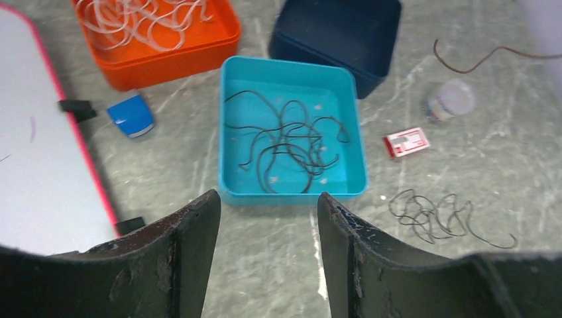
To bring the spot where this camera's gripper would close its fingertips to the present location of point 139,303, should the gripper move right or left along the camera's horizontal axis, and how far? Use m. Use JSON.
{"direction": "left", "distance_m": 0.025}

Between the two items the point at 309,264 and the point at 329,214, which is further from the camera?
the point at 309,264

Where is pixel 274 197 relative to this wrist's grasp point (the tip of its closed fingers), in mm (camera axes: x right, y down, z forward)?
(0, 24, 180)

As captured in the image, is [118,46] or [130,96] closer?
[130,96]

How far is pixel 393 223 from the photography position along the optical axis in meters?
0.415

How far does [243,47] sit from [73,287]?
1.450 ft

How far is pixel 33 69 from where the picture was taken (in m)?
0.307

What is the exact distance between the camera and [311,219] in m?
0.386

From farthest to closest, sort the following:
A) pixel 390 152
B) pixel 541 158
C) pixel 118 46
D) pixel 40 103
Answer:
pixel 541 158, pixel 390 152, pixel 118 46, pixel 40 103

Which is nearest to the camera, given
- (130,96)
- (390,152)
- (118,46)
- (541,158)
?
(130,96)

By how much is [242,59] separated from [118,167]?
0.669 feet

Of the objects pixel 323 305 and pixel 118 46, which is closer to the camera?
pixel 323 305

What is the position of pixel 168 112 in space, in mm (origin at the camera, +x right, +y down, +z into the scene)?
(-149, -65, 381)

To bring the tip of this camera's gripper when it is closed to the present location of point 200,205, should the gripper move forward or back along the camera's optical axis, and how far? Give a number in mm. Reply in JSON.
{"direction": "back", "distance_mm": 35}

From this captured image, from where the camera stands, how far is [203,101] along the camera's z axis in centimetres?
39.9

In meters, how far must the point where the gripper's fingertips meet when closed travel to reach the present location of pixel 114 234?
0.232

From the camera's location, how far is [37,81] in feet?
1.000

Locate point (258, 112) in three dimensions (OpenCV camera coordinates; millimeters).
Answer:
(-31, -70, 411)

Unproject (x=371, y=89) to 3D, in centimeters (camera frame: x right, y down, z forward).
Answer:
(14.1, -11.0, 44.1)

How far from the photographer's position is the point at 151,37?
0.403 metres

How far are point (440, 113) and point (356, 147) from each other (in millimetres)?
190

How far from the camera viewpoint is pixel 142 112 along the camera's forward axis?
0.351 metres

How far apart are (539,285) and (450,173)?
19.87 inches

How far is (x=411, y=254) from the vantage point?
68 mm

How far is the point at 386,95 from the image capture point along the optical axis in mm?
486

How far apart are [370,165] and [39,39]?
0.454m

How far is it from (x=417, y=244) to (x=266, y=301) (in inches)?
9.14
